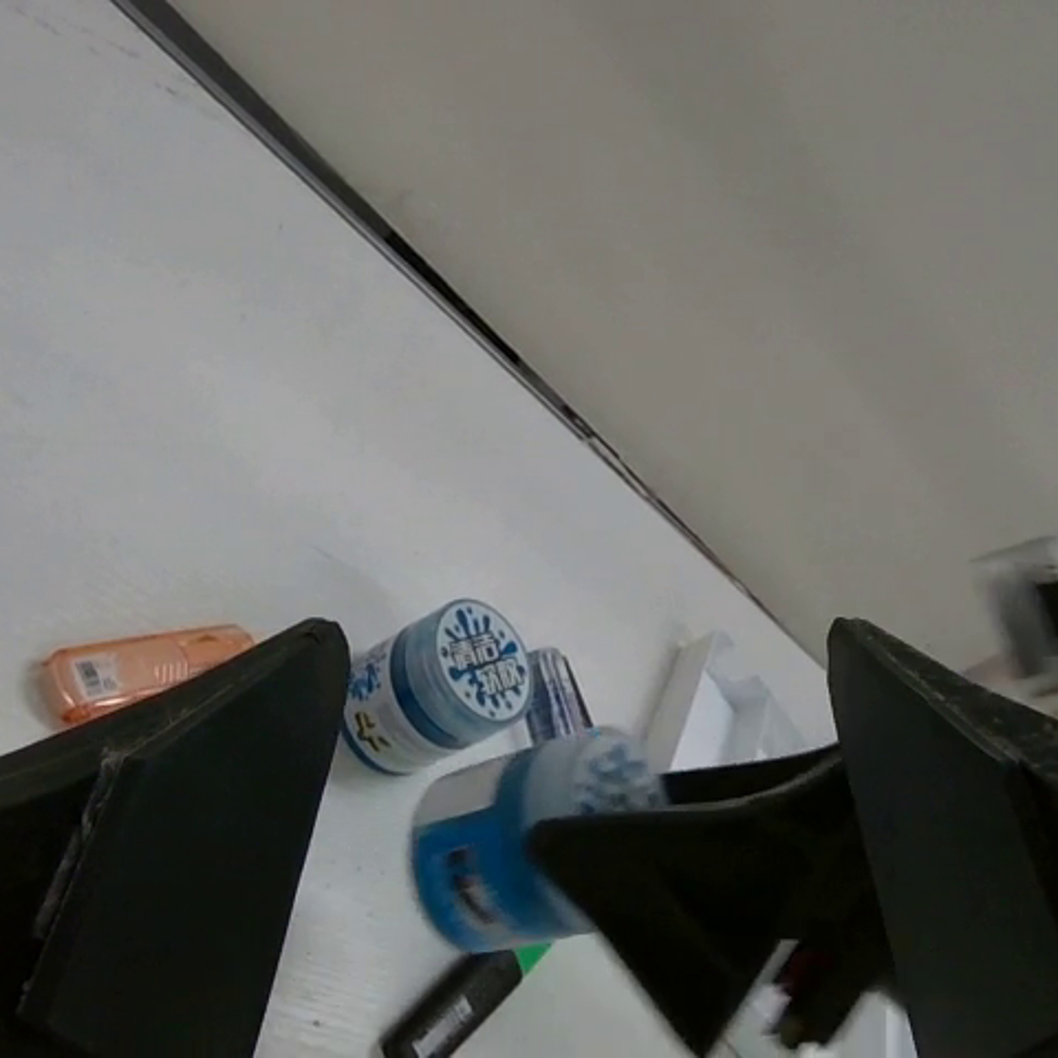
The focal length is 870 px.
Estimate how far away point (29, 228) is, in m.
0.395
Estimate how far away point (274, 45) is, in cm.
56.4
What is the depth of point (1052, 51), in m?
0.547
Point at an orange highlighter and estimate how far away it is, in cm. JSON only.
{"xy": [91, 682], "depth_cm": 31.1}
